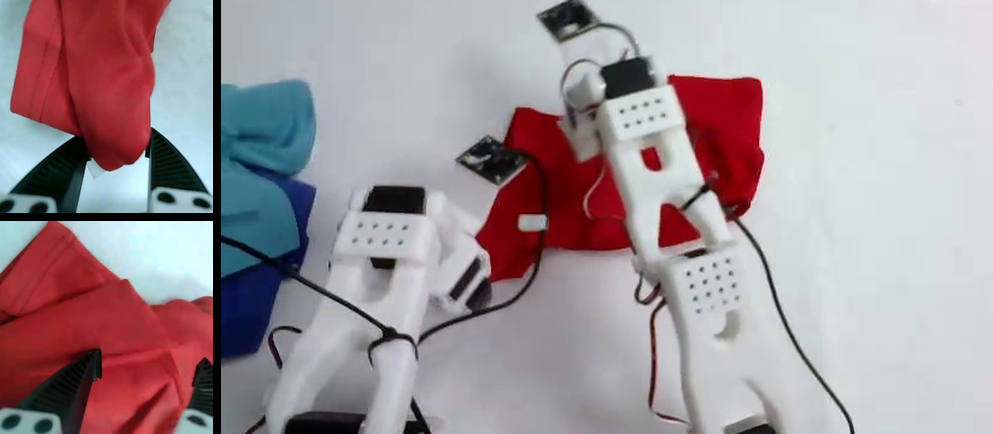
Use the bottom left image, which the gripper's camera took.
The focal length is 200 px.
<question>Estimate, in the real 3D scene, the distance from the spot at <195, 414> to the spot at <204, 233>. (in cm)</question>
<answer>14.8 cm</answer>
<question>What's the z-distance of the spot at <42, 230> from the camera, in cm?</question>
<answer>15.1 cm</answer>
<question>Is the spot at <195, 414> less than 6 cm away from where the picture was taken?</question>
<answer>no</answer>
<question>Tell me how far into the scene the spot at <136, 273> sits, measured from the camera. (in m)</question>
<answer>0.166 m</answer>
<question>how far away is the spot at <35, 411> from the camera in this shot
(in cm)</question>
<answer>8.1 cm</answer>
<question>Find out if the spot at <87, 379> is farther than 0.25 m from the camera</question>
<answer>no</answer>
